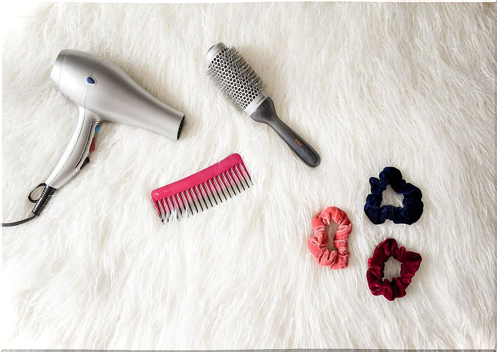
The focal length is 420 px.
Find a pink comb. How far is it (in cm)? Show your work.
Location: (201, 189)
Endpoints: (155, 208), (246, 170)
Span in pixels = sqrt((246 - 155)**2 + (208 - 170)**2) = 99 px
True span ~ 16.2 cm
Distance = focal length * true span / span in pixels = 420 * 16.2 / 99 = 68.7 cm
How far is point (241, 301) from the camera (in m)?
0.688
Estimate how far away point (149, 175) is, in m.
0.700
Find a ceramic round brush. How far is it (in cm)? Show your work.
Location: (253, 96)
Endpoints: (210, 49), (315, 166)
Span in pixels = sqrt((315 - 210)**2 + (166 - 49)**2) = 157 px
True span ~ 25.3 cm
Distance = focal length * true span / span in pixels = 420 * 25.3 / 157 = 67.7 cm
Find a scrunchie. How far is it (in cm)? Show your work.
Location: (323, 239)
Endpoints: (330, 206), (330, 269)
Span in pixels = 269 - 206 = 63 px
True span ~ 10.1 cm
Distance = focal length * true span / span in pixels = 420 * 10.1 / 63 = 67.3 cm
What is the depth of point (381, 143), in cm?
71.5
